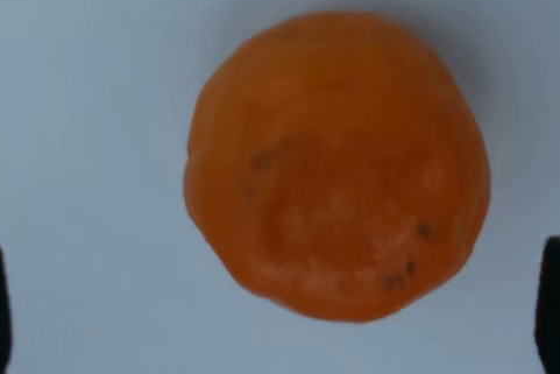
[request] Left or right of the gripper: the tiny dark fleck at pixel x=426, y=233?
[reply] Looks like right.
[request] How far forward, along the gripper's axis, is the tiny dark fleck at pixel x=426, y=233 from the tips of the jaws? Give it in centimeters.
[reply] It's 3.7 centimetres.
